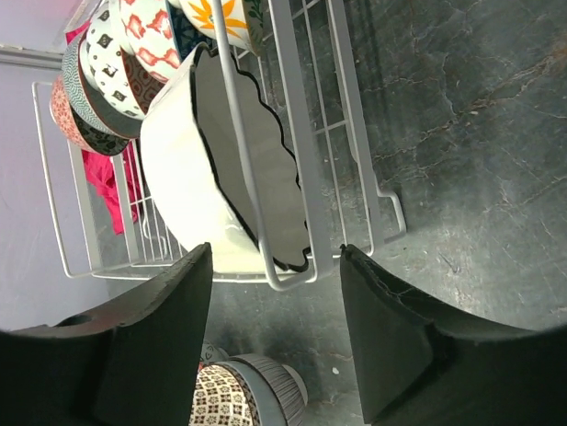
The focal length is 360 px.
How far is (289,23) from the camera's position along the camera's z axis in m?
0.185

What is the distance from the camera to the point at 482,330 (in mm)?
65

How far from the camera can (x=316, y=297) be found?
1.099 feet

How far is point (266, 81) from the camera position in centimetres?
34.4

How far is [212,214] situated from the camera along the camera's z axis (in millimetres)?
163

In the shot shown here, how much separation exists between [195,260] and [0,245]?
0.827m

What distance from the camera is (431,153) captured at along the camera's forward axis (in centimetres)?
24.1

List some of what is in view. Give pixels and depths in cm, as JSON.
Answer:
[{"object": "white bowl", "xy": [198, 178], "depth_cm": 16.0}]

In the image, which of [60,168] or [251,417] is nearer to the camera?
[251,417]

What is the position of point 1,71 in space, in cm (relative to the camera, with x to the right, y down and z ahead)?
(-60.5, -30.3, 75.8)

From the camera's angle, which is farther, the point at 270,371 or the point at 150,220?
the point at 150,220

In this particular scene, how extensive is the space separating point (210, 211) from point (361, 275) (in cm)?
8.0

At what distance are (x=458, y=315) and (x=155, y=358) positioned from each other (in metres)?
0.068

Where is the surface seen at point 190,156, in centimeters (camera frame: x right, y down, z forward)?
(-4.2, -2.5, 16.0)

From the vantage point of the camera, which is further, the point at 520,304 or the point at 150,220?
the point at 150,220

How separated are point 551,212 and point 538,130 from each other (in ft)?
0.151

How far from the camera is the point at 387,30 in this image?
0.251 meters

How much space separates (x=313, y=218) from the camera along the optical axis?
183mm
